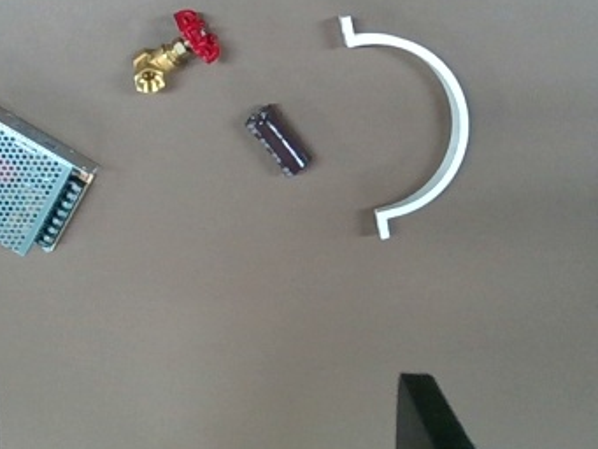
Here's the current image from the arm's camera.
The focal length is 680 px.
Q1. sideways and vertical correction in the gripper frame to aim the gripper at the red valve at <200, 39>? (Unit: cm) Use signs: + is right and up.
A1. -2.1, 12.0

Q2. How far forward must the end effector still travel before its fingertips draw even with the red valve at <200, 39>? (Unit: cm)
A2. 40.2

